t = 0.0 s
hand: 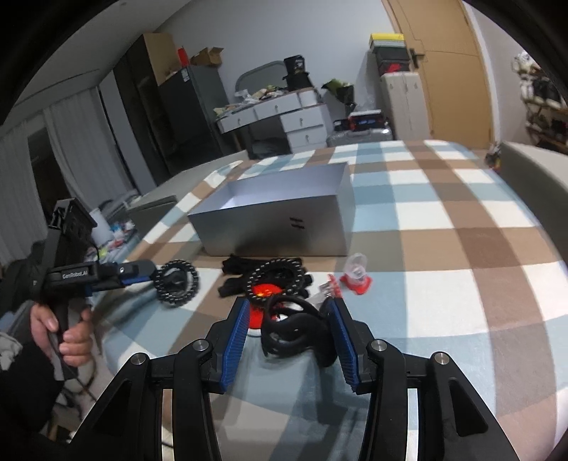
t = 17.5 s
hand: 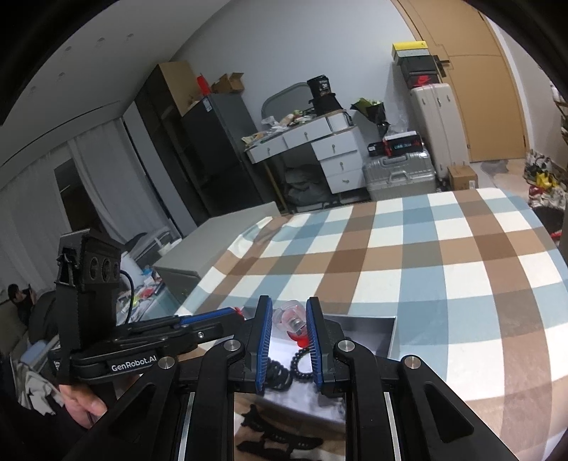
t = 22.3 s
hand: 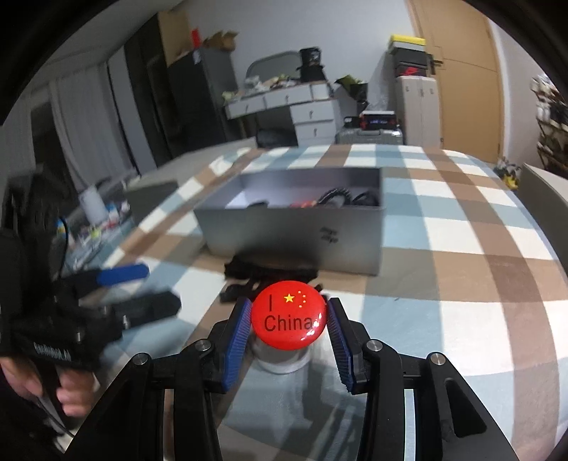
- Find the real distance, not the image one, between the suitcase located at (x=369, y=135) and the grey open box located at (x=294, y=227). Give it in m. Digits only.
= 1.389
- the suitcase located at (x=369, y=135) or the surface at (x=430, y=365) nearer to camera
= surface at (x=430, y=365)
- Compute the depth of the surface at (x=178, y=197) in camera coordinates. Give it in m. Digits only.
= 0.441
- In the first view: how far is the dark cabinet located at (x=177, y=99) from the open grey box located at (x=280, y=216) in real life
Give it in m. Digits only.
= 2.315
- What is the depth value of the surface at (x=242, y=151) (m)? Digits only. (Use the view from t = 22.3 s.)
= 0.625
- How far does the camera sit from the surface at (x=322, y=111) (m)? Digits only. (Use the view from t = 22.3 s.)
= 1.460
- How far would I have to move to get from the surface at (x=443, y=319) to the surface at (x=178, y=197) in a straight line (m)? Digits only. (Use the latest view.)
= 0.510
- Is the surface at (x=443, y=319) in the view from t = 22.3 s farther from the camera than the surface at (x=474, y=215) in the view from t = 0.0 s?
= no
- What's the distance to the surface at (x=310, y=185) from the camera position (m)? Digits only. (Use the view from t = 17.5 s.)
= 1.948
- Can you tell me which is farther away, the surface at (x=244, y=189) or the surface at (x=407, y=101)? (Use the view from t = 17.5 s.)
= surface at (x=244, y=189)
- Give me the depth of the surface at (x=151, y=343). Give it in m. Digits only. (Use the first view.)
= 0.177
